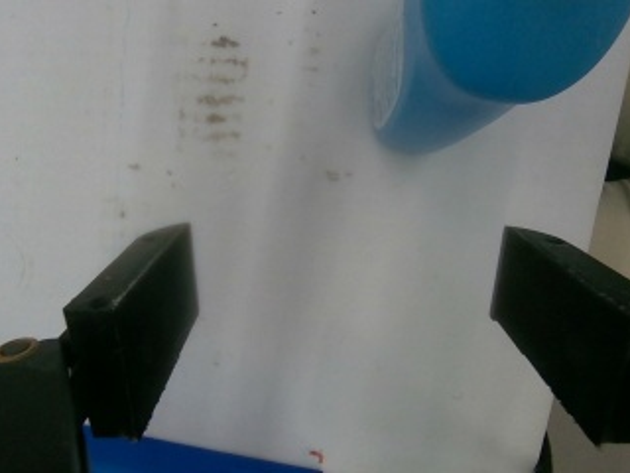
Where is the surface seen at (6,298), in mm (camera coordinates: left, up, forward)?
(210, -42, 283)

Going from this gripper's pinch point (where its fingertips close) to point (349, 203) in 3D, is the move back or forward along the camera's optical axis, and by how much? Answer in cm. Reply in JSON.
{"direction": "forward", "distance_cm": 15.4}

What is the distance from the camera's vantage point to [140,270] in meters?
0.078

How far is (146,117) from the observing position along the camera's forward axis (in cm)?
26.4

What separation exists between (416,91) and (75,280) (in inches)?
9.89

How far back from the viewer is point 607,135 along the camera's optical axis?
0.849ft

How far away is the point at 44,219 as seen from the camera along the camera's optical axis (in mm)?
275

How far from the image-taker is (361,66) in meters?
0.256

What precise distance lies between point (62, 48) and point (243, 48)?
0.114 meters

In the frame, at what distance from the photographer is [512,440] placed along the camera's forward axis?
28.6 cm

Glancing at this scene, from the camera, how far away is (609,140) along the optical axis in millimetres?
259

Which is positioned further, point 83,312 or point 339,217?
point 339,217

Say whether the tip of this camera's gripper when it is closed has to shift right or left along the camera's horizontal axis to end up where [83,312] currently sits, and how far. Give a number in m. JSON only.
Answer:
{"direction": "left", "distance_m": 0.043}

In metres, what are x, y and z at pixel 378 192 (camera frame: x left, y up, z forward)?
(-0.039, 0.027, 0.266)

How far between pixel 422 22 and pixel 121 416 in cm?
10.8

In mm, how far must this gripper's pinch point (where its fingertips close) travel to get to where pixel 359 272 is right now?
162

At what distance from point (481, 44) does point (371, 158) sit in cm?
16.3

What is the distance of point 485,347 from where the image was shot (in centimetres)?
27.8

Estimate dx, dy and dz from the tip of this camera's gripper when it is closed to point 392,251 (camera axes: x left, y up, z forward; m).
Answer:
(-0.042, -0.002, 0.157)

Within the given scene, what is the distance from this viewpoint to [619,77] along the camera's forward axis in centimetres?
25.4

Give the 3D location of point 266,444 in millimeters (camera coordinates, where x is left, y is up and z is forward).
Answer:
(33, -142, 291)

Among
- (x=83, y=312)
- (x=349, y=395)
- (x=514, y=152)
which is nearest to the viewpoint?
(x=83, y=312)

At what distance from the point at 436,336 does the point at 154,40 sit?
0.256 meters

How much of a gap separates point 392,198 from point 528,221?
85 millimetres

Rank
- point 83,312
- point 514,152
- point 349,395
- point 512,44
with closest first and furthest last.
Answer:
point 83,312 < point 512,44 < point 514,152 < point 349,395

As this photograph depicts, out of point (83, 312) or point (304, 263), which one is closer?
point (83, 312)

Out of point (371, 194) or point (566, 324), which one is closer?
point (566, 324)
